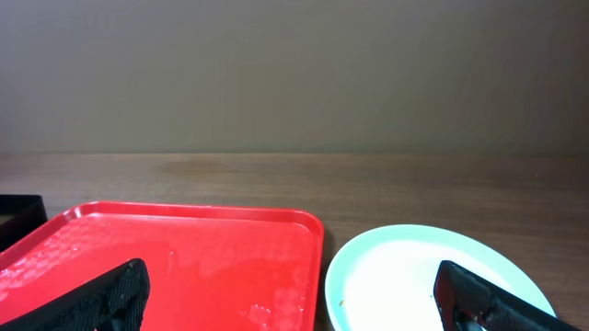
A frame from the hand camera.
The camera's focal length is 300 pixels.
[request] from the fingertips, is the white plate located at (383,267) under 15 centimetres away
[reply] No.
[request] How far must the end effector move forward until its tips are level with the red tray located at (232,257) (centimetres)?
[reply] 20.7 centimetres.
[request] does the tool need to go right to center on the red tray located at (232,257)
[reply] No.
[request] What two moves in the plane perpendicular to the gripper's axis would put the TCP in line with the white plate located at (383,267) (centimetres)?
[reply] 9.9 centimetres to the right; 16.7 centimetres down.
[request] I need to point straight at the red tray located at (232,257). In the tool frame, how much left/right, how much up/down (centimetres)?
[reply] 7.3 centimetres to the left; 18.0 centimetres down.
